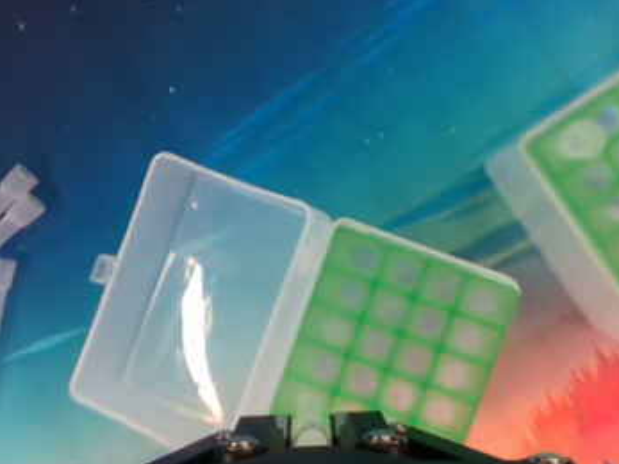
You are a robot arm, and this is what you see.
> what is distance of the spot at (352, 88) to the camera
About 47.7 cm
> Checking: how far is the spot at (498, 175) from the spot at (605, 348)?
About 12.0 cm
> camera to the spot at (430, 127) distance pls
About 47.6 cm
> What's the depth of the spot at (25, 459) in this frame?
About 49.3 cm
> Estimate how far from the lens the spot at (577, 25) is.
About 46.9 cm
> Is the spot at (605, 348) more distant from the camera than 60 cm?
Nope
